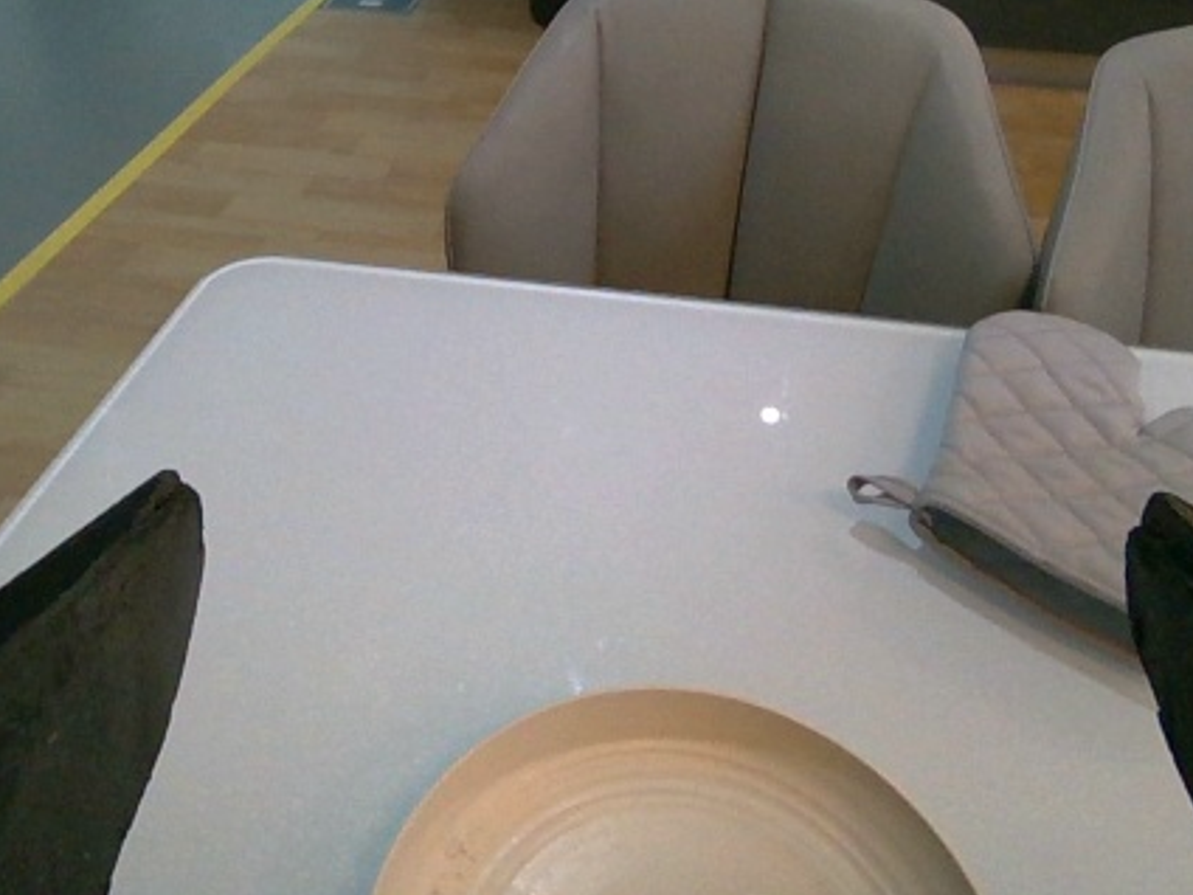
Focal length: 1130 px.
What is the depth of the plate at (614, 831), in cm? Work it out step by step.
Real size ~ 19.4 cm
Edge pixels: (412, 816), (918, 816)
Size in the image = 918 - 412 = 506 px
Distance = focal length * real size / size in the image = 1130 * 19.4 / 506 = 43.3 cm
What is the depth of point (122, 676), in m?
0.085
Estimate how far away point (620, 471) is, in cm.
65.0
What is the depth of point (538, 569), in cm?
58.1
